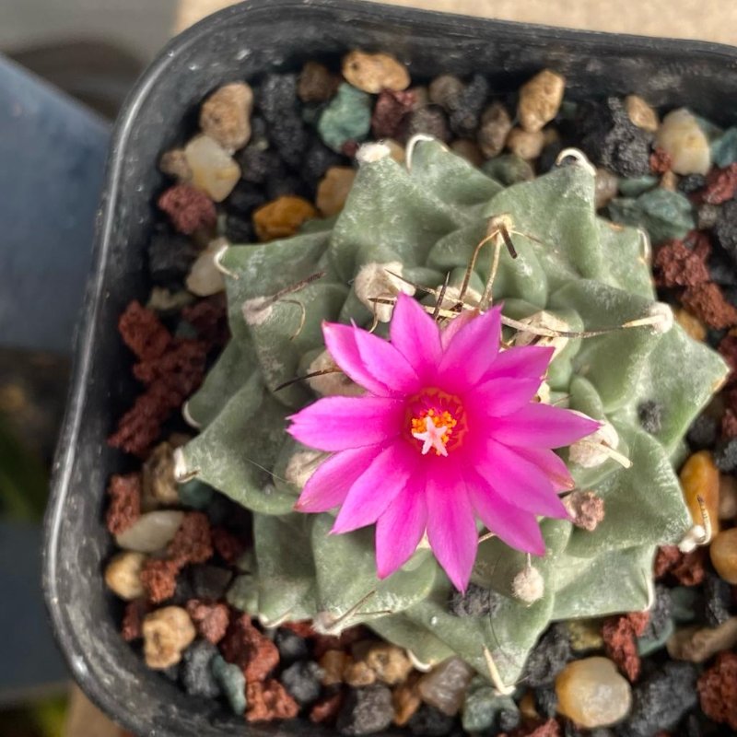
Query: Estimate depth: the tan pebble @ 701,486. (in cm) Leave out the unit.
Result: 14.5
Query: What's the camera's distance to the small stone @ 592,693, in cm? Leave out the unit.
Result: 14.4
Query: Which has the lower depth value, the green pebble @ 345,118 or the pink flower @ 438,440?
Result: pink flower
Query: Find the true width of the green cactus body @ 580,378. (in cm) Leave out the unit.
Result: 5.1
